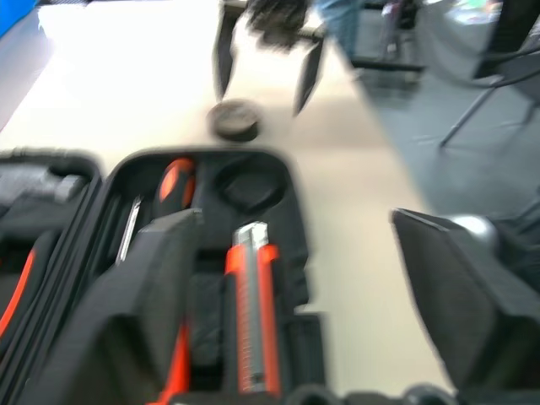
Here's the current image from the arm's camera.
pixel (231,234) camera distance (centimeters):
22.3
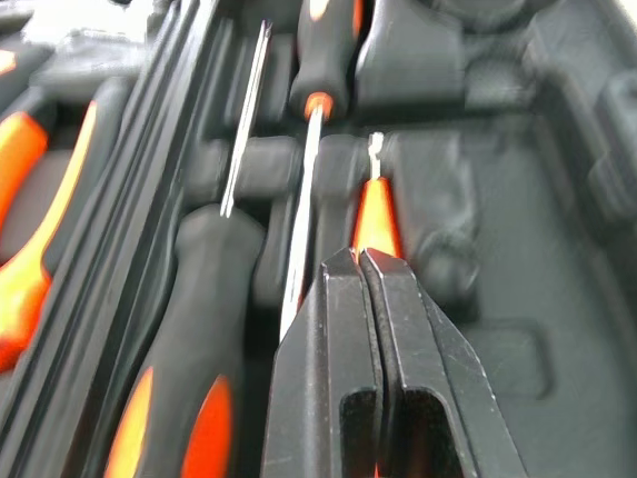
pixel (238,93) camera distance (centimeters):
15.8
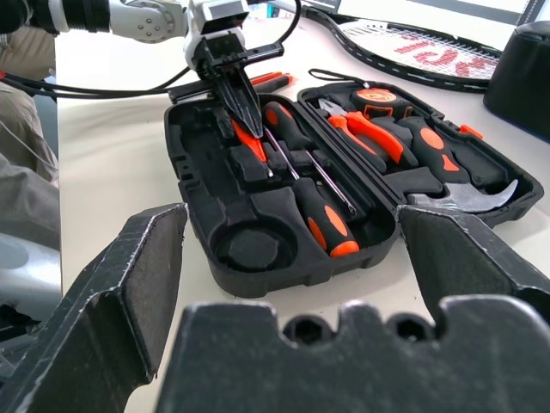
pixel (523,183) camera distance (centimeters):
28.8
